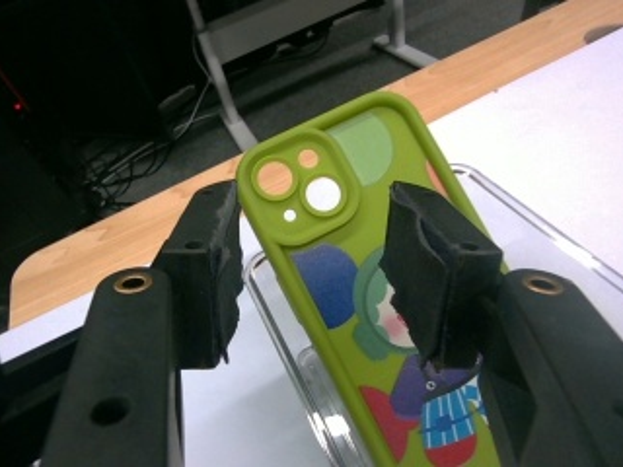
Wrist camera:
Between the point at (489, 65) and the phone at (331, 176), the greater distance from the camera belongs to the point at (489, 65).
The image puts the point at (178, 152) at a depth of 167 cm.
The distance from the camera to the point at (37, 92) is 147 cm.
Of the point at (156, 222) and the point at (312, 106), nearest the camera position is the point at (156, 222).
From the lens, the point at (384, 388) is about 15 cm away.
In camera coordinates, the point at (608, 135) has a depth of 28 cm.
